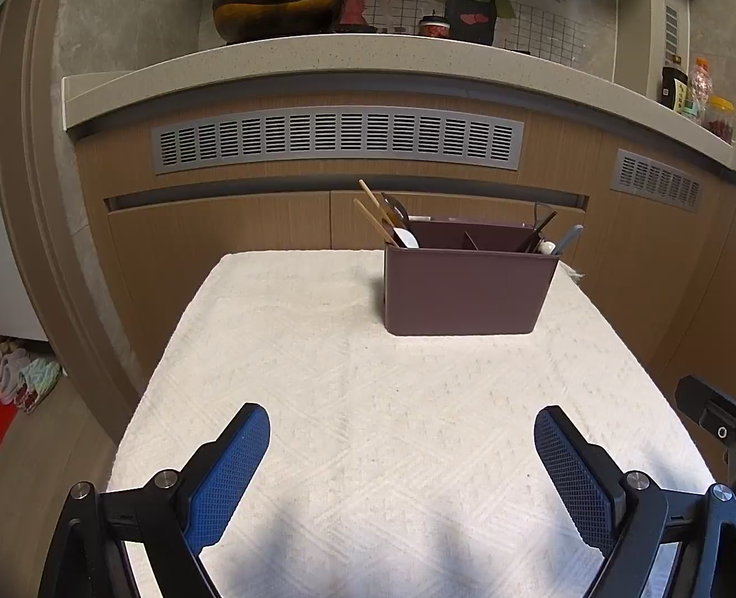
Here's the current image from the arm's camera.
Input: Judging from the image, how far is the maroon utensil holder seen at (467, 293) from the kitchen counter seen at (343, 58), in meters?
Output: 0.347
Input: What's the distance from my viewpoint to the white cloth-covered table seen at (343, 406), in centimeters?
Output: 29.0
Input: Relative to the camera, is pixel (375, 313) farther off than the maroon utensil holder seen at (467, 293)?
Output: yes
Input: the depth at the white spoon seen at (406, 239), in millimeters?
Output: 345
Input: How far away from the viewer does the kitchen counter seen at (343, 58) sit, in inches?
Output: 14.9
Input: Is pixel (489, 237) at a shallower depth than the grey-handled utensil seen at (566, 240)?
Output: no
